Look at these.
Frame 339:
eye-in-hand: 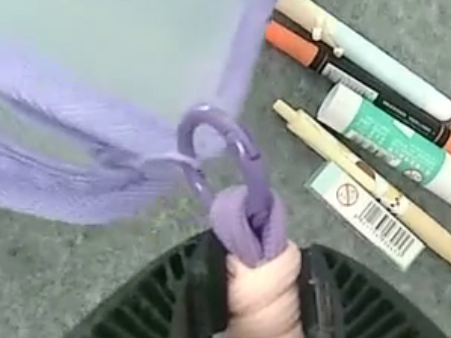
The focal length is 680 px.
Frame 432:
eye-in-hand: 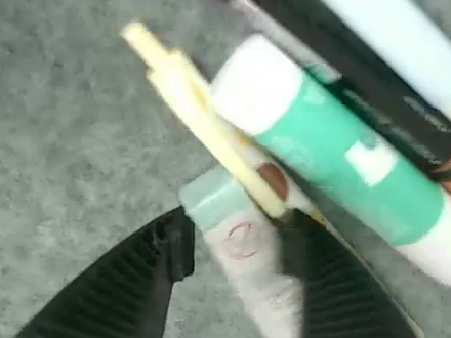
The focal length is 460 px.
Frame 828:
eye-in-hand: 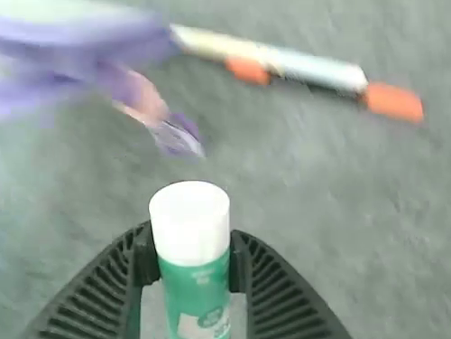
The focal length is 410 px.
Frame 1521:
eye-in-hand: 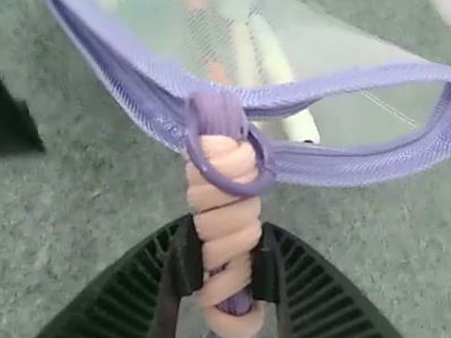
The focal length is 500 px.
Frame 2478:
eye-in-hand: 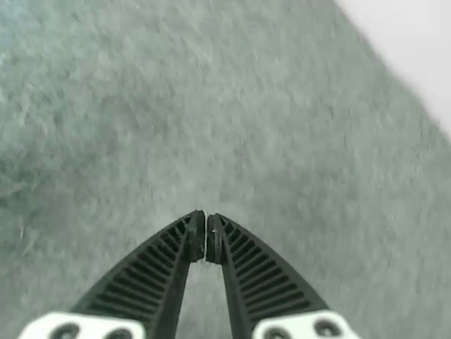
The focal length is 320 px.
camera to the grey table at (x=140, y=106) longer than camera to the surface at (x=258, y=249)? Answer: Yep.
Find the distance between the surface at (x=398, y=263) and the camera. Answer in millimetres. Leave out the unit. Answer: 367
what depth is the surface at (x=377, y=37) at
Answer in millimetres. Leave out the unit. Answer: 359
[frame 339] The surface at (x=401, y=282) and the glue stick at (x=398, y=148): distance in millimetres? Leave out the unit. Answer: 66
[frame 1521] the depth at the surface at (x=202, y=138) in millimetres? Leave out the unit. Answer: 106
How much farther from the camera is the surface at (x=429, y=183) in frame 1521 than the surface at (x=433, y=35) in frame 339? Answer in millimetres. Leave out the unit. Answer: 97
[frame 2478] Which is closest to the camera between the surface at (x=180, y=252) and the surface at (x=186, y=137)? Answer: surface at (x=180, y=252)
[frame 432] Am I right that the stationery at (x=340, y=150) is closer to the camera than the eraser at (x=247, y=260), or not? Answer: Yep.
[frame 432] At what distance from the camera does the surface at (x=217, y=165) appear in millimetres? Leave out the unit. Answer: 123
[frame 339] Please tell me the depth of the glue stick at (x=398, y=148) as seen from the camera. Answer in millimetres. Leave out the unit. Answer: 300
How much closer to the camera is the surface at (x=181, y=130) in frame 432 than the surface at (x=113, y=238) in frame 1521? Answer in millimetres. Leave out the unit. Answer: 170
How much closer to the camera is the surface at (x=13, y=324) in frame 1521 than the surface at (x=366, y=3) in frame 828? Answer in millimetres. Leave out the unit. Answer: 43
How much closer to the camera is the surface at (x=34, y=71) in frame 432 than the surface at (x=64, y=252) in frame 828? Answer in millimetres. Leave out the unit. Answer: 173
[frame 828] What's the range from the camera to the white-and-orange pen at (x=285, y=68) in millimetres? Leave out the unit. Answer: 296
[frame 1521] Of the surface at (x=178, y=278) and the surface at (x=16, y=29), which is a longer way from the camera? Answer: surface at (x=16, y=29)
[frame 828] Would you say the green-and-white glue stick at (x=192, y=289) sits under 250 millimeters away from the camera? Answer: Yep.
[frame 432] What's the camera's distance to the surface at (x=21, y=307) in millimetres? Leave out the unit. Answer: 163
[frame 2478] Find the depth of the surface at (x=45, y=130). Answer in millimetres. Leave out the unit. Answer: 260
